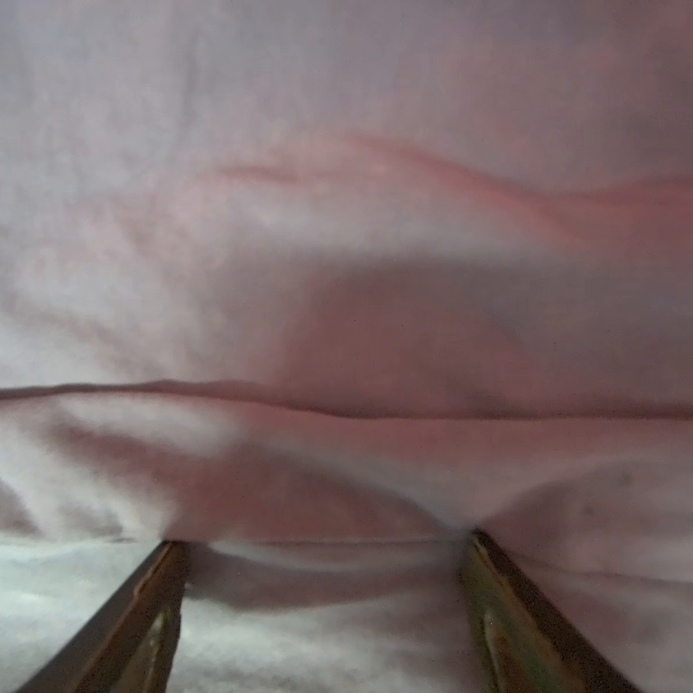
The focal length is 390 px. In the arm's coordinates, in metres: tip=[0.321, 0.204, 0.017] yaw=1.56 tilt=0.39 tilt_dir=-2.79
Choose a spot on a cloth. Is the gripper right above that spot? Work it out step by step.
Cloth: pixel (312, 240)
Going straight down, the gripper lands at: (322, 561)
Offset right in the picture: about -0.003 m
Offset up in the picture: about 0.073 m
Picture right, in the arm's axes = (cos(yaw), sin(yaw)) = (cos(1.56), sin(1.56)) = (0.011, 1.000)
Picture up, in the arm's axes = (-sin(yaw), cos(yaw)) = (-1.000, 0.011)
Move = offset right * picture right + offset up * picture up = -0.003 * (0.011, 1.000) + 0.073 * (-1.000, 0.011) = (-0.073, -0.002) m
Target = tip + move = (0.321, 0.204) + (-0.073, -0.002) = (0.248, 0.202) m
Length of the move = sqrt((-0.073)^2 + (-0.002)^2) = 0.073 m
Lined up (within 0.02 m)? 0.073 >= 0.02, so no
